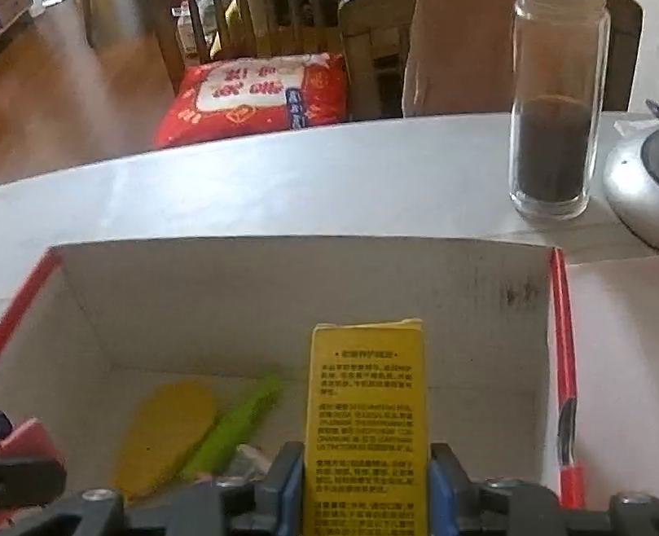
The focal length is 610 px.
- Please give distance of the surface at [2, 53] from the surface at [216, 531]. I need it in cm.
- 420.2cm
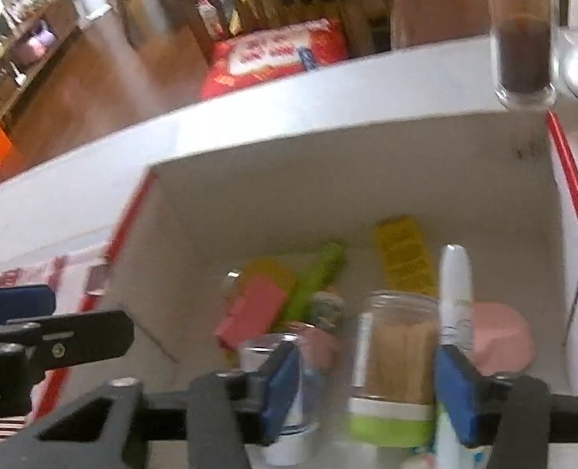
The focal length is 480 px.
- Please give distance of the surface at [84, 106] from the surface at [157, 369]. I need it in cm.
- 271.4cm
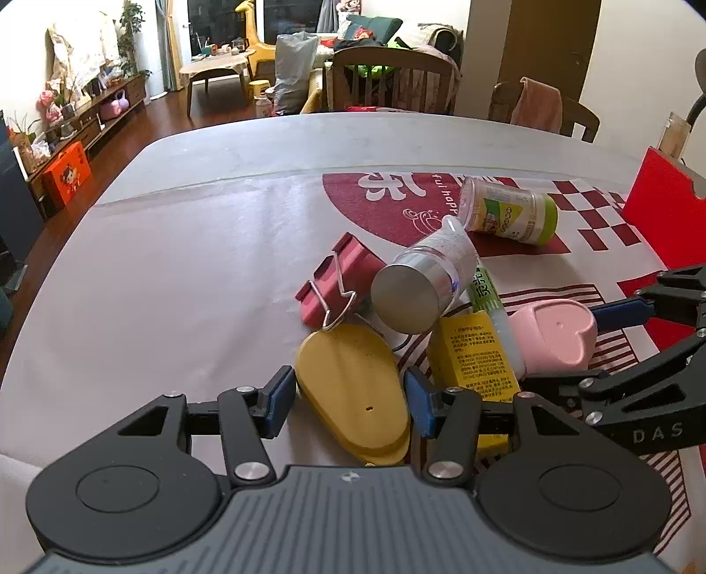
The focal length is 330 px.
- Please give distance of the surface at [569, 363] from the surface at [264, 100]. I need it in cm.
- 260.5cm
